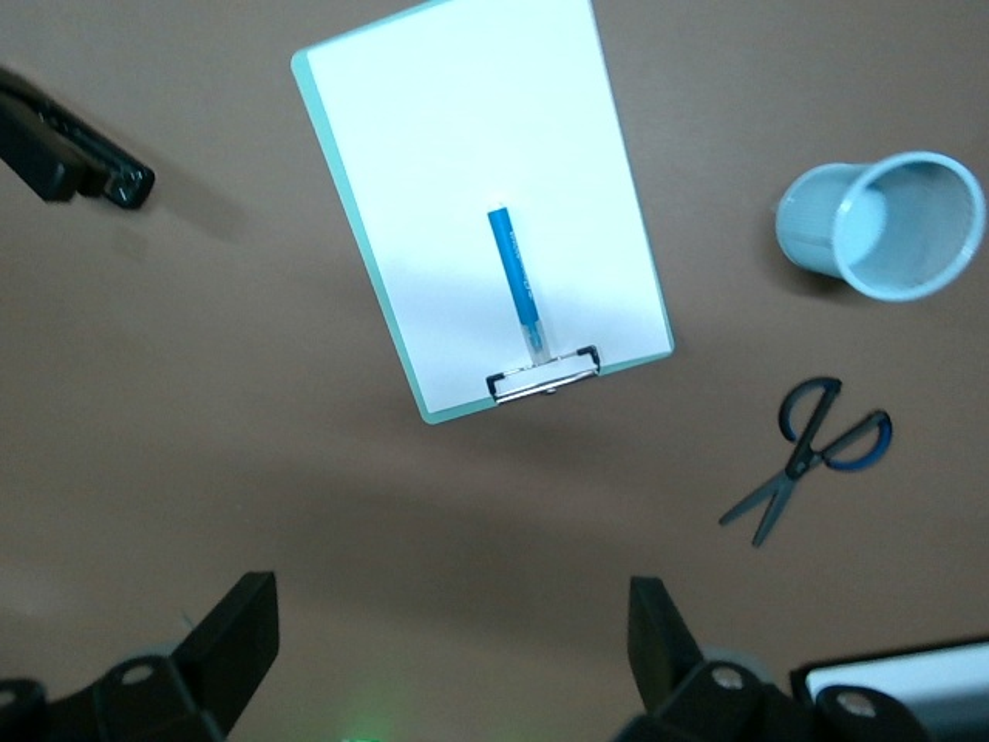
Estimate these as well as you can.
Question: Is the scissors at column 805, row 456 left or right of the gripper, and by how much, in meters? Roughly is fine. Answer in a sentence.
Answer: Laterally, the scissors at column 805, row 456 lies away from the gripper tips by 0.28 m to the right.

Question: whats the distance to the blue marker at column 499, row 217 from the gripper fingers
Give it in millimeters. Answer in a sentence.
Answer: The straight-line distance between the gripper tips and the blue marker at column 499, row 217 is 349 mm.

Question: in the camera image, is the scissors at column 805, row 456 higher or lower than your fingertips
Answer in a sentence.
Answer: In the camera image, the scissors at column 805, row 456 appears higher than the fingertips.

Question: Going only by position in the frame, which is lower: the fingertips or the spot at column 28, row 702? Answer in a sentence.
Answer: The spot at column 28, row 702 is lower in the frame.

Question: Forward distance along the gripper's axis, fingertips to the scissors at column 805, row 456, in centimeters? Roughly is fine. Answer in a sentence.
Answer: In the pointing direction, the distance still to close between the jaws and the scissors at column 805, row 456 is 34 cm.

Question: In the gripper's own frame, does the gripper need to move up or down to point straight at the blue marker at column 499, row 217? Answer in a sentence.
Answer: For pointing at the blue marker at column 499, row 217, the required vertical shift in the tool frame is up.

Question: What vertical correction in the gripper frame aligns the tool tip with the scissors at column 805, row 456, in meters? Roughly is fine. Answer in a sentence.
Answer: The up/down move of the end effector in its own frame that lines it up with the scissors at column 805, row 456 is 0.05 m down.

